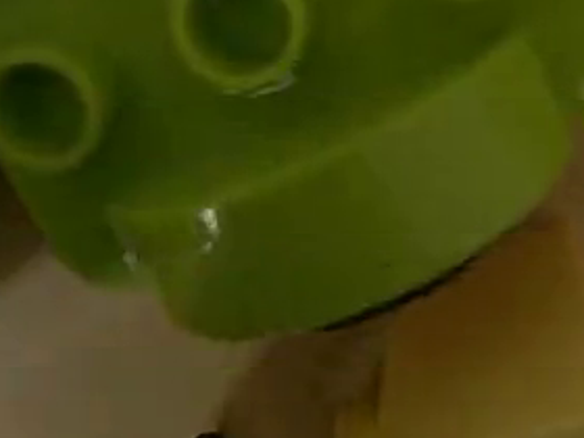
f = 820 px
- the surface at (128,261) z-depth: 0.06m
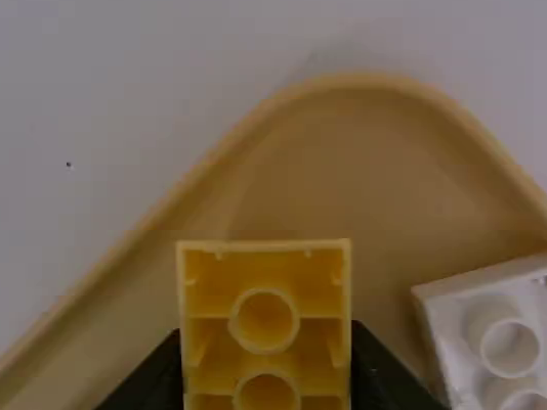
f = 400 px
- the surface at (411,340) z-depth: 0.10m
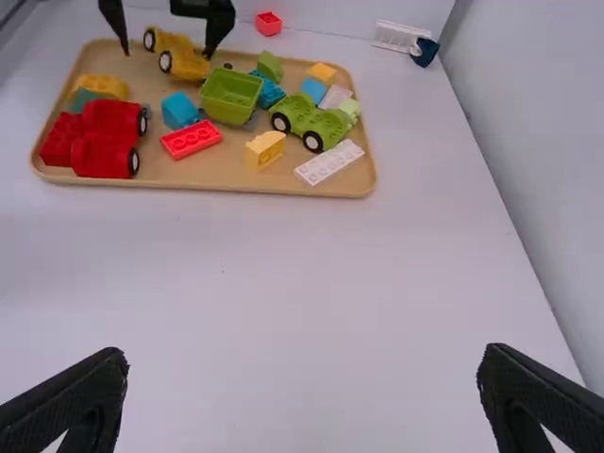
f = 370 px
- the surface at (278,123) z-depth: 0.47m
